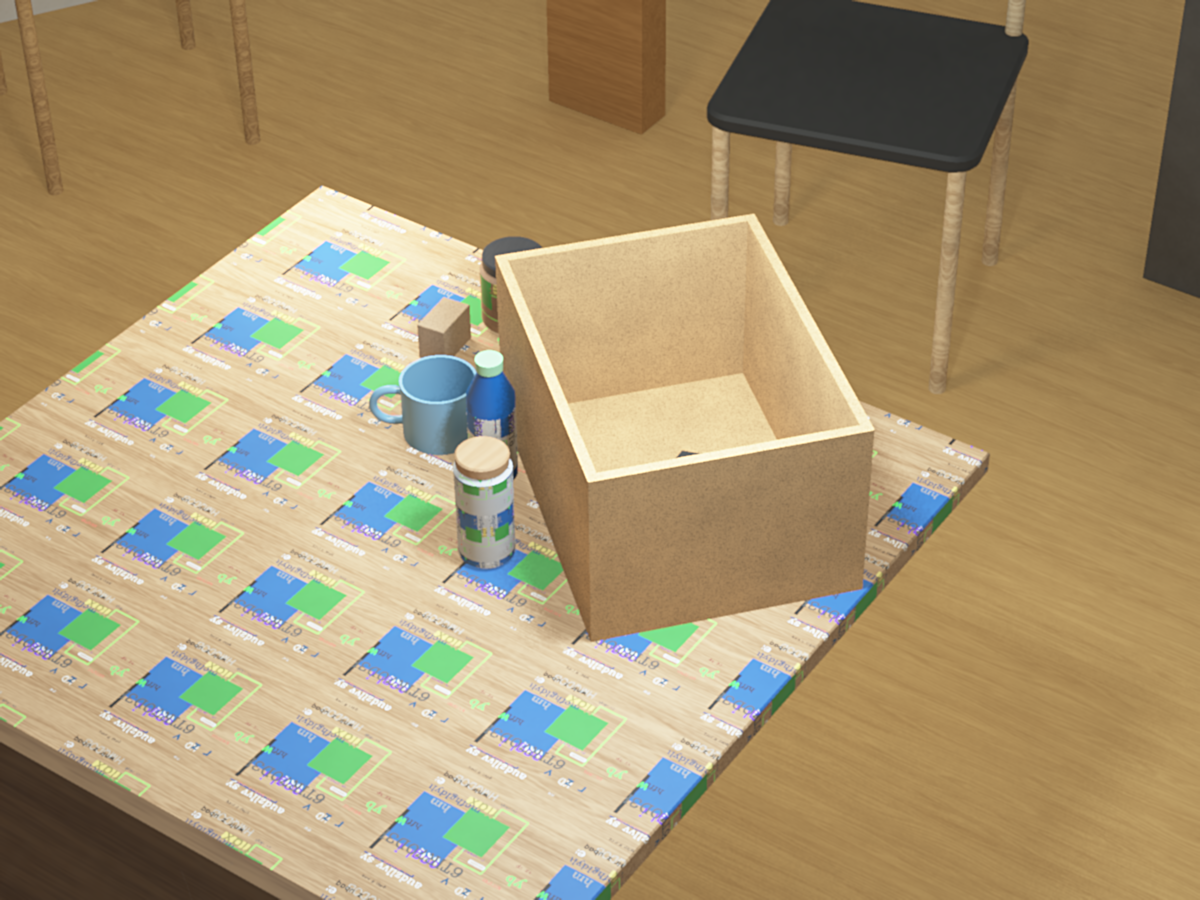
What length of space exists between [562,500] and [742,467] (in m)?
0.219

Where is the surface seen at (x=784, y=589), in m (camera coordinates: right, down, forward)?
(0.195, 0.147, 2.721)

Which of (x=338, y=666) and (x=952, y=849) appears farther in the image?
(x=952, y=849)

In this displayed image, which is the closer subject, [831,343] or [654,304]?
[654,304]

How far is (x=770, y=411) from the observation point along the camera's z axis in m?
2.947

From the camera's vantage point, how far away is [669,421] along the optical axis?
2.970 meters

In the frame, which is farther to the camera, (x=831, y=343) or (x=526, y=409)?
(x=831, y=343)

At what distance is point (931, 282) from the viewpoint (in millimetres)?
4464

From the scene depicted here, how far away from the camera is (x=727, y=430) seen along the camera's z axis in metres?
2.956

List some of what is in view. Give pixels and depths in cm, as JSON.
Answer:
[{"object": "bottle", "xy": [492, 404], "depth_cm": 281.5}, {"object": "mug", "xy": [430, 403], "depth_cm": 288.4}]

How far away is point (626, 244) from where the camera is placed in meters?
2.875

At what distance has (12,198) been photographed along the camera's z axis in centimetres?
469.1

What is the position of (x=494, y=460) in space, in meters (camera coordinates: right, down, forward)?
(-0.111, 0.011, 2.702)

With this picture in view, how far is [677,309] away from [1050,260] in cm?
171.7

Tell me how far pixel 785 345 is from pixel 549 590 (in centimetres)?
37.9

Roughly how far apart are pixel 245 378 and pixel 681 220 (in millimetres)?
1702

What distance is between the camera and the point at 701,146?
4.801 metres

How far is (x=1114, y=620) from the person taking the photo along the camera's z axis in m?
3.809
